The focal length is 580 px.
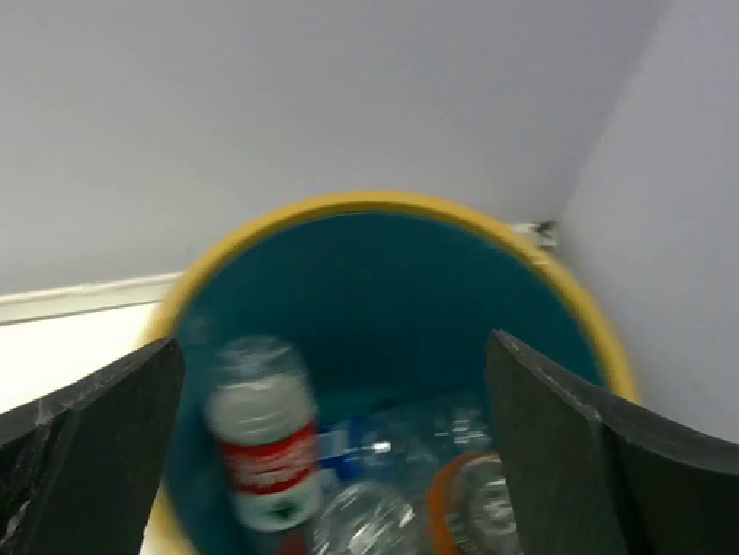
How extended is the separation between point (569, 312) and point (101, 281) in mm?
509

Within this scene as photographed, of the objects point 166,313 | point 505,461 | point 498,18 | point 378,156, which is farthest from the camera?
point 378,156

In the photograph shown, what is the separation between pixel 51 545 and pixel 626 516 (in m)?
0.081

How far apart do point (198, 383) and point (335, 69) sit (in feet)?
0.920

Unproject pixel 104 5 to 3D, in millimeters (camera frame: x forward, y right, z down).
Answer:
(383, -182, -187)

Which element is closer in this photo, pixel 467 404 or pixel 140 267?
pixel 467 404

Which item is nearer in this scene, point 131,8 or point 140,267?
point 131,8

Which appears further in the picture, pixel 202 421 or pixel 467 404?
pixel 467 404

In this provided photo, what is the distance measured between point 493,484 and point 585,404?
0.247 meters

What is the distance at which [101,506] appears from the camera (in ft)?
0.325

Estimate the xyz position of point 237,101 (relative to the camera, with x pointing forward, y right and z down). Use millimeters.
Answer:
(472, -109, -146)

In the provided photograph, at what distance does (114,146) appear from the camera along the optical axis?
1.582ft

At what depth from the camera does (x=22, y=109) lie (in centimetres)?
43.4

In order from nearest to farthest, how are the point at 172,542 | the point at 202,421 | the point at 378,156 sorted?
the point at 172,542 → the point at 202,421 → the point at 378,156

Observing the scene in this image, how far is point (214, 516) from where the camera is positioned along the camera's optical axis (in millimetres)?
328

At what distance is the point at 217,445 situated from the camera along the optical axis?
34.0 centimetres

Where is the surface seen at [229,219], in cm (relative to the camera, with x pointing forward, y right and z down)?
(58.9, -14.5, -6.0)

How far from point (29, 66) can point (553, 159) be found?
1.617 ft

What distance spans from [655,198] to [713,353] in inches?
5.65

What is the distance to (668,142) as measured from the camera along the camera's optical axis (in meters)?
0.501

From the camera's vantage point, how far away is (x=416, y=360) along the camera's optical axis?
1.442 ft

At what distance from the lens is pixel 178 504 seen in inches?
10.68

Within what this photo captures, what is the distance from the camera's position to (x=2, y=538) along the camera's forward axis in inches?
2.80
